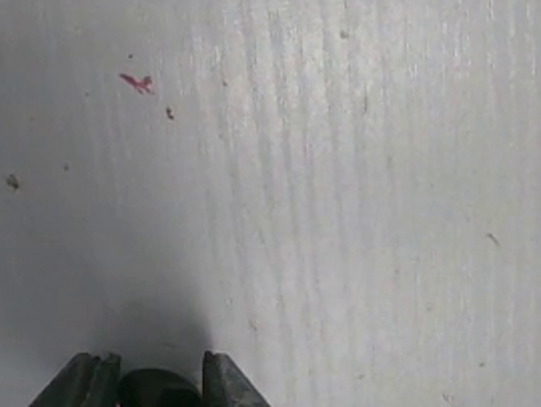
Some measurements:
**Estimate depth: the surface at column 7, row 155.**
12.9 centimetres

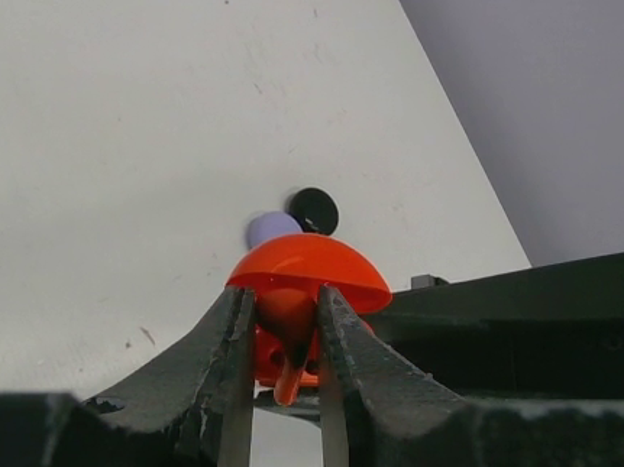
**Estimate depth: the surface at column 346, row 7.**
66.7 centimetres

